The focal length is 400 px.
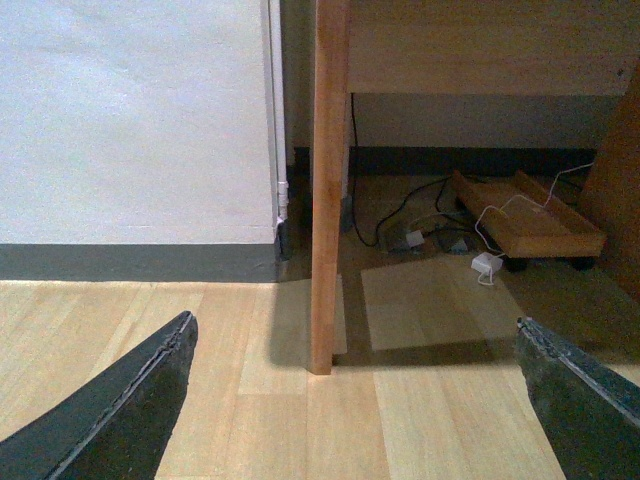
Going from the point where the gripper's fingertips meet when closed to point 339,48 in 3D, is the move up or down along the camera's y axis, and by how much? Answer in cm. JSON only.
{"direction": "up", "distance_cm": 25.5}

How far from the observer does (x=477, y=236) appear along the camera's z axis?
1.19 meters

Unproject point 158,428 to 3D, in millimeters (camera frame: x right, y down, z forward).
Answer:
(-34, 38, 82)

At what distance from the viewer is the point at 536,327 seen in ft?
0.30

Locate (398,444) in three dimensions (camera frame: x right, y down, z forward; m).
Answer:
(0.125, 0.315, 0.628)

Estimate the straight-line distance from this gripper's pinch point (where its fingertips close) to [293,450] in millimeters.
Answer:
602

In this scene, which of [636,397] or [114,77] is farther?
[114,77]

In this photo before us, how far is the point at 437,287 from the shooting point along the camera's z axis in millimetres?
995

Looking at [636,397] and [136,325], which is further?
[136,325]

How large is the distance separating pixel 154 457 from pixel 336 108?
0.48 metres

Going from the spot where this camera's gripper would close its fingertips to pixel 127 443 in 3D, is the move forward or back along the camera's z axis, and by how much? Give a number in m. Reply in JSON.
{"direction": "back", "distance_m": 0.030}

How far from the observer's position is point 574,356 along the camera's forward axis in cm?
8.2

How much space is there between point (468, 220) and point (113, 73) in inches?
41.19

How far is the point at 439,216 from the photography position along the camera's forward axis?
51.58 inches

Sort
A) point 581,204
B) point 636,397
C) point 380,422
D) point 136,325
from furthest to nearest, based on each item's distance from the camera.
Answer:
point 581,204
point 136,325
point 380,422
point 636,397

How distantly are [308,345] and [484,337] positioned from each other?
0.38 meters

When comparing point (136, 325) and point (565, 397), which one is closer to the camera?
point (565, 397)

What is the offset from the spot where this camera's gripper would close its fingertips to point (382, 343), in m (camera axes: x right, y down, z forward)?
(0.122, 0.182, 0.725)

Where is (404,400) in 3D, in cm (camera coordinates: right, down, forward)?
(15.0, 27.4, 70.2)

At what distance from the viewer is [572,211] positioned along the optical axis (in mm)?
1045

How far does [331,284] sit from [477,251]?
2.218 ft

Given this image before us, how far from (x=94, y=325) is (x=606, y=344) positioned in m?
1.10

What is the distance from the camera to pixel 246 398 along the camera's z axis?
0.70 metres

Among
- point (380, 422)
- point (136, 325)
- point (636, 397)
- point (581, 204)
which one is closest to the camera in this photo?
point (636, 397)

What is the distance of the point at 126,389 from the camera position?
72mm

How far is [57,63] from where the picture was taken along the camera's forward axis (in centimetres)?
72.4
